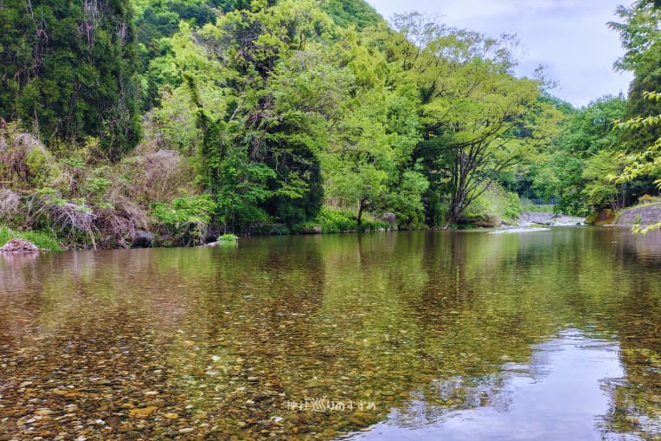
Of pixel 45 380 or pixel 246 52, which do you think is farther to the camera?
pixel 246 52

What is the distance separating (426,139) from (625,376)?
29810mm

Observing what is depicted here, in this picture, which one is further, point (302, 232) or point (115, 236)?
point (302, 232)

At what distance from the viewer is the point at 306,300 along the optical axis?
549 cm

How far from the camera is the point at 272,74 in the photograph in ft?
64.1

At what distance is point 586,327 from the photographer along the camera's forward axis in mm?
4152

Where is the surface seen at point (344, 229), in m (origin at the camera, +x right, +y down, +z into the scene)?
(0.74, 0.45, 25.19)

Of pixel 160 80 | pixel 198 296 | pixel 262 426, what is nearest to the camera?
pixel 262 426

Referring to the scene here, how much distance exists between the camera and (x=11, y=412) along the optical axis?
2.42 meters

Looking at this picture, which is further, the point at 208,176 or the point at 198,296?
the point at 208,176

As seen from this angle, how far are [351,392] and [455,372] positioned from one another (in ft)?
2.41

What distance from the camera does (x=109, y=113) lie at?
618 inches

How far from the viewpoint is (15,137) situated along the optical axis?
12977 mm

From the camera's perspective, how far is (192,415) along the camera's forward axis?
7.84 feet

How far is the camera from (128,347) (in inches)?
141

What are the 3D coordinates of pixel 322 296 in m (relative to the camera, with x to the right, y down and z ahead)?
(-0.10, 0.90, 5.71)

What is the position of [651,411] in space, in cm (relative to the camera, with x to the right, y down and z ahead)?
(157, 94, 238)

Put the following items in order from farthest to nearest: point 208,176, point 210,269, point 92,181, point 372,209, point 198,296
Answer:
point 372,209, point 208,176, point 92,181, point 210,269, point 198,296

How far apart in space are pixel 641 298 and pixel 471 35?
91.8ft

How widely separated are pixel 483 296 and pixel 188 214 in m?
11.7

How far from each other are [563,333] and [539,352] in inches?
26.0

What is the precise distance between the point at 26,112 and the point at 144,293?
35.2 ft

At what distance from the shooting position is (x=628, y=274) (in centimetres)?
763
